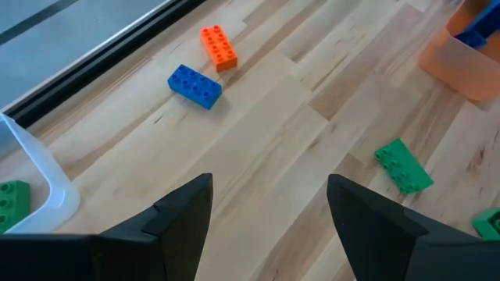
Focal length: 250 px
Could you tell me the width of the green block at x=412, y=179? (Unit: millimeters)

Approx. 35 mm

